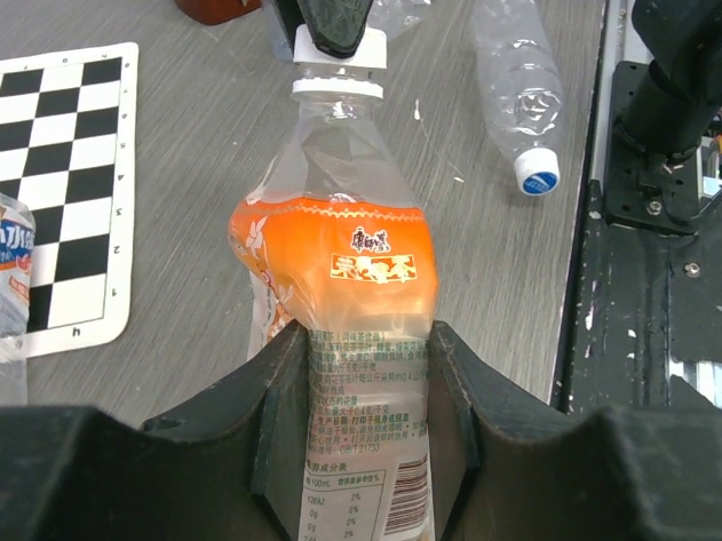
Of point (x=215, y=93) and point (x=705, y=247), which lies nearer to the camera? point (x=705, y=247)
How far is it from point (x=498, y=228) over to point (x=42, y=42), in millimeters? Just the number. 498
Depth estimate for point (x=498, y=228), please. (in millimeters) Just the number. 379
